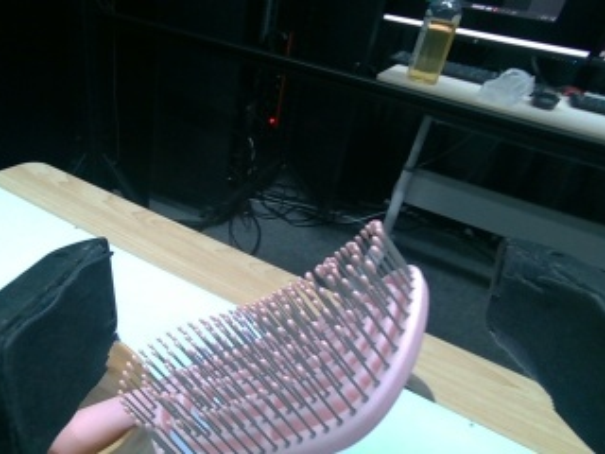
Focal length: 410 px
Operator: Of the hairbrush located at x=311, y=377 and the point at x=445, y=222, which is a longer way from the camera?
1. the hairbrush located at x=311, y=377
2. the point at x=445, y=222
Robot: 2.
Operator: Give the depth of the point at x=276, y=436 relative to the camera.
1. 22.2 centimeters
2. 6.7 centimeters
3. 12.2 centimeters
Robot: 3.
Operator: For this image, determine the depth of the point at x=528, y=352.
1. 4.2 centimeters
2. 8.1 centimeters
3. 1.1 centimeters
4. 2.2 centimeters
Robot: 2.
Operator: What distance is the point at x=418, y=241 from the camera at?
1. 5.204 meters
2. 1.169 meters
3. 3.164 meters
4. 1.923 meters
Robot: 4.
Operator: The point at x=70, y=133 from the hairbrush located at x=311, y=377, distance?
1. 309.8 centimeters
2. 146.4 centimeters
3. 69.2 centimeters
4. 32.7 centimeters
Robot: 2.
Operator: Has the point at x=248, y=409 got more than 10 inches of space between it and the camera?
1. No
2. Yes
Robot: 1.
